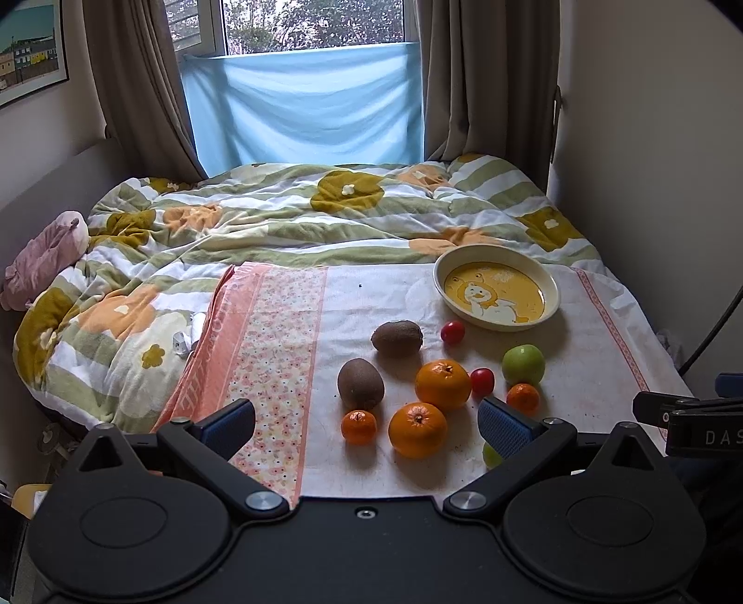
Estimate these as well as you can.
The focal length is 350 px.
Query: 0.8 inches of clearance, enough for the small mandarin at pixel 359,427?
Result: no
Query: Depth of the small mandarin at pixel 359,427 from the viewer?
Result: The camera is 0.343 meters from the small mandarin at pixel 359,427.
